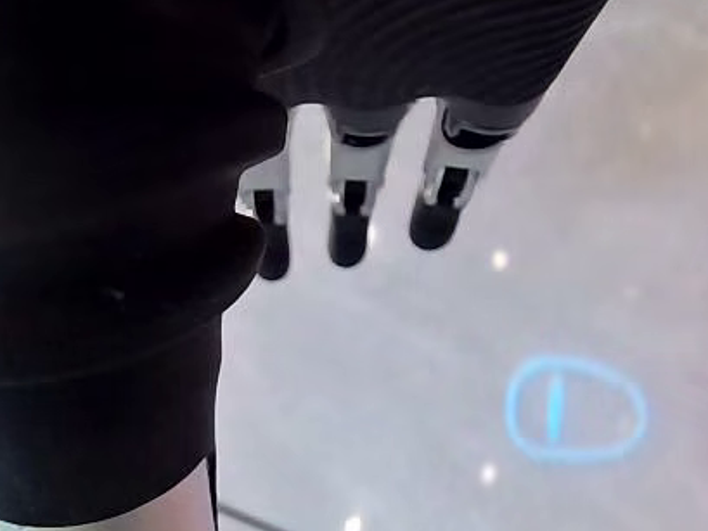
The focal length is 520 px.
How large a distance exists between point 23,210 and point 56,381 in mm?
24

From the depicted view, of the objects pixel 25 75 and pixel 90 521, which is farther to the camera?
pixel 90 521

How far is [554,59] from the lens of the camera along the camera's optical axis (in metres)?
0.093

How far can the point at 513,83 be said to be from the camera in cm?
9.5

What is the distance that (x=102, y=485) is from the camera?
6.6cm

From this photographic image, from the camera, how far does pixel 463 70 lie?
3.48 inches

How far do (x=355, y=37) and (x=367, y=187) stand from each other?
0.279 ft

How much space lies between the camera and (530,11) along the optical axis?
0.078 m

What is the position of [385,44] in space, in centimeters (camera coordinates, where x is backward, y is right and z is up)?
(-8.0, 0.4, 3.1)

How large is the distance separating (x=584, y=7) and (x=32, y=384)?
0.295ft

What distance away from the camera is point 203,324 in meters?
0.067

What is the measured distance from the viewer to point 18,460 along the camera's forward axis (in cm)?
6.2

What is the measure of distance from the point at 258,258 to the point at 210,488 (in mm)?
42

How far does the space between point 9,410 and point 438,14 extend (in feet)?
0.247

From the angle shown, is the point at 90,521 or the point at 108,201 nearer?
the point at 108,201

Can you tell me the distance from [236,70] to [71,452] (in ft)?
0.169

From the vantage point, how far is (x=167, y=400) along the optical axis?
68 millimetres

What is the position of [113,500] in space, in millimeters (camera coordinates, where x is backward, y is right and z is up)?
(-68, -33, -33)

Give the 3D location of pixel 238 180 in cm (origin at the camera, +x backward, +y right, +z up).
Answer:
(-6.1, -1.3, 1.0)

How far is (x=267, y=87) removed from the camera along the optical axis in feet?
0.230
